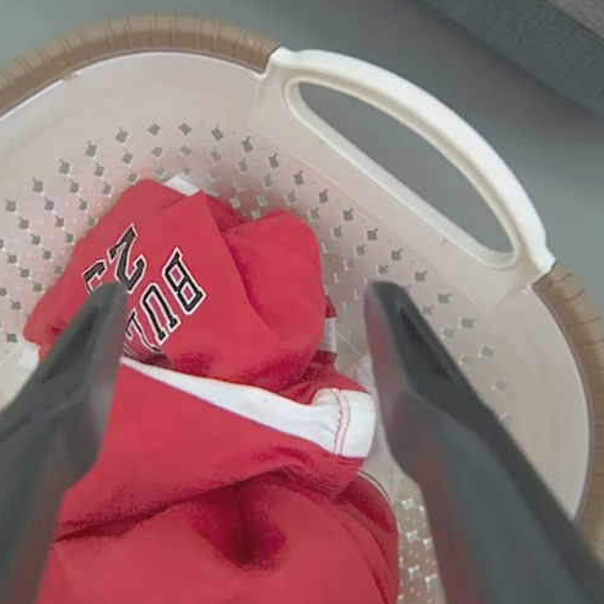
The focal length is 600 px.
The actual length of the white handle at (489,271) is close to 11 cm.
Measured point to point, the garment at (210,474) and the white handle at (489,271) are 11 cm apart.
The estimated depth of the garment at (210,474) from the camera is 18 cm.
